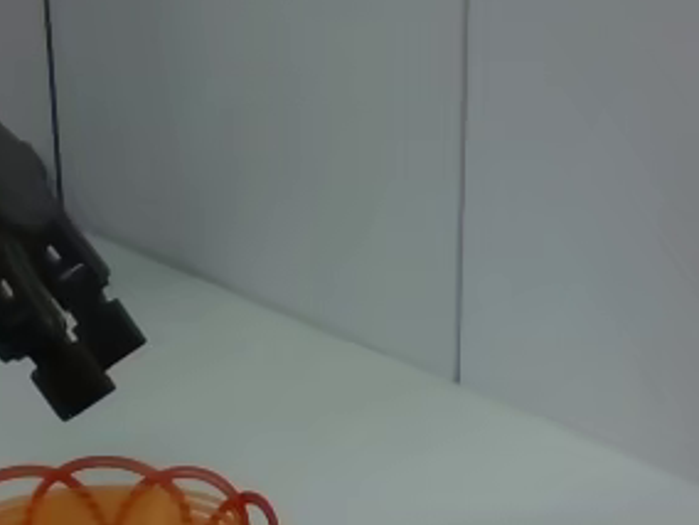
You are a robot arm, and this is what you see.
If you stretched a string from point (515, 70) straight to point (616, 449), how long would it be? (Unit: cm) Round it. ~16 cm
How far off is point (279, 62) from point (638, 444)? (Unit: cm) Round it. ~27 cm
Is point (279, 62) less than 31 cm from the camera? Answer yes or no. No
What distance is there between point (114, 407) and point (692, 89)? (Unit: cm) Round it. ~28 cm
Camera-to-point (692, 89) range? (Unit: cm) Round it. ~55 cm
distance from camera to point (663, 97)? (Unit: cm) Round it. ~56 cm
